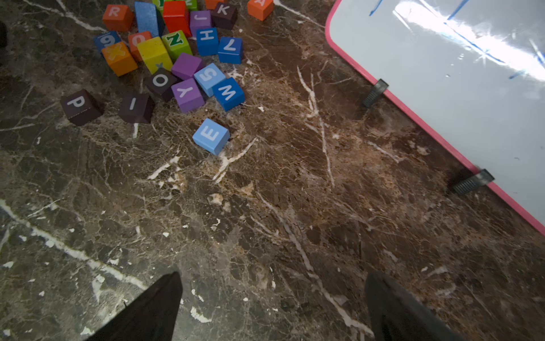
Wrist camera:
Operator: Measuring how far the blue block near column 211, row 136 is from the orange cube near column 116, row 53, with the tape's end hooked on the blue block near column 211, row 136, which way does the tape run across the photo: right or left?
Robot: left
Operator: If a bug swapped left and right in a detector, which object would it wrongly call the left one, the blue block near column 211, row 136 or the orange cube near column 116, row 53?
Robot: the blue block
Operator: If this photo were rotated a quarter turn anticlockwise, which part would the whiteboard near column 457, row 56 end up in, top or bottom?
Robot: top
